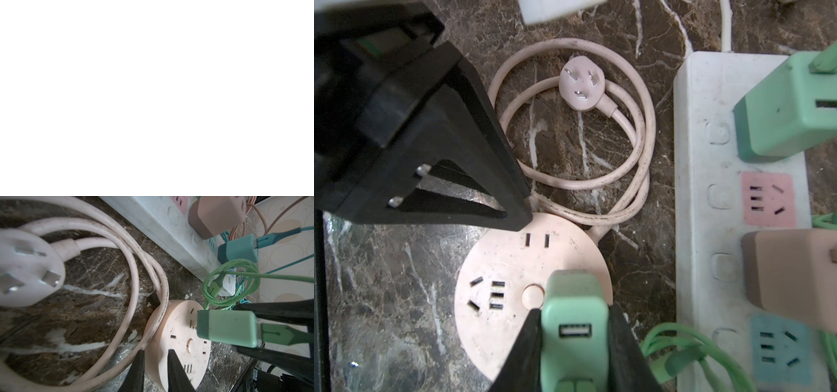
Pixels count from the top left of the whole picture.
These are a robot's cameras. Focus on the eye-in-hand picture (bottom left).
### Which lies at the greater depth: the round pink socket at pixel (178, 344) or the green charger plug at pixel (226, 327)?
The round pink socket.

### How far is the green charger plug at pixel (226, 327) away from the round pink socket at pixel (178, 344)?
Roughly 0.05 meters.

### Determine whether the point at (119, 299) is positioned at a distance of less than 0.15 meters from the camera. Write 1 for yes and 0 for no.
1

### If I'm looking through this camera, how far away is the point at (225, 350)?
Roughly 0.26 meters.

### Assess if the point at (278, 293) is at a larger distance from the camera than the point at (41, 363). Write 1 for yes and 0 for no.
1

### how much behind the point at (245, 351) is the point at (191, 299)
Roughly 0.10 meters.

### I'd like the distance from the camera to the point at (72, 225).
Roughly 0.08 meters.

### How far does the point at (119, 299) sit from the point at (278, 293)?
Roughly 0.79 meters.

